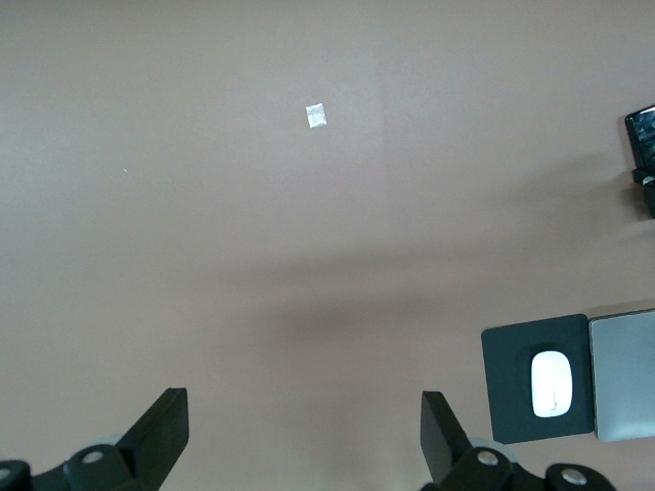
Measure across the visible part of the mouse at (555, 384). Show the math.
True size ≈ 6.2 cm
Edges: (531, 384), (572, 384)
Apparent size = 572 − 531 = 41 px
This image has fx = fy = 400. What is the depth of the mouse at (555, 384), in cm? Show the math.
Depth = focal length × true size ÷ apparent size = 400 × 6.2 ÷ 41 = 60.5 cm
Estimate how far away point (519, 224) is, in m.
0.58
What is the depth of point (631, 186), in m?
0.56
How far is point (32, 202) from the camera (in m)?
0.60
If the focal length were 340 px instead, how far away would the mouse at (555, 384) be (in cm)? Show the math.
Depth = focal length × true size ÷ apparent size = 340 × 6.2 ÷ 41 = 51.4 cm
